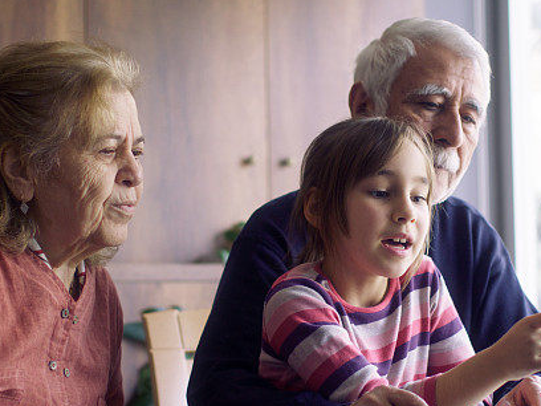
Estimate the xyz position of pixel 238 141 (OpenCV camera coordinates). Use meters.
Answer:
(-0.12, -0.22, 3.59)

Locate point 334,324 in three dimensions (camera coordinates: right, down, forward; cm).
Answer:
(8, 14, 116)

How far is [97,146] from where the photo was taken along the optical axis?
1456 mm

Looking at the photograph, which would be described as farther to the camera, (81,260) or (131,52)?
(131,52)

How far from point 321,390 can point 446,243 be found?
602 mm

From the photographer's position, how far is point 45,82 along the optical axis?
1.43 m

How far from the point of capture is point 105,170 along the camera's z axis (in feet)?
4.78

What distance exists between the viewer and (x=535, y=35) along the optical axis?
4100mm

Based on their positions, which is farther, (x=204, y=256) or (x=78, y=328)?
(x=204, y=256)

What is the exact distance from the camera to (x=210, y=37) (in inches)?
141

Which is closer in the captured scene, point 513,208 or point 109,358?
point 109,358

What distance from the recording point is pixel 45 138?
56.4 inches

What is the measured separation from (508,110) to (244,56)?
47.0 inches

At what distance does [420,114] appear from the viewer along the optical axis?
1.78m

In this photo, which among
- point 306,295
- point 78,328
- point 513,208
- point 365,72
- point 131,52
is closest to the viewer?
point 306,295

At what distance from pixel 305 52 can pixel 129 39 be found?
70cm

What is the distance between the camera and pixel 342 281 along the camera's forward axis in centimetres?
129

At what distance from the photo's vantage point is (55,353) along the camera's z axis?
1.38 meters

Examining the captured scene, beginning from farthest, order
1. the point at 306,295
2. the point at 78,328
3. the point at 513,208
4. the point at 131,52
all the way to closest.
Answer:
the point at 513,208 > the point at 131,52 > the point at 78,328 > the point at 306,295

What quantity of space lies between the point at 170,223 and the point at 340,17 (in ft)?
3.52

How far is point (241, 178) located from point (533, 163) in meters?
1.32

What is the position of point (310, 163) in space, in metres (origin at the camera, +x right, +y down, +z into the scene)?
(0.06, -0.05, 1.38)

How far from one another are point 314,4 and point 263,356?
271cm
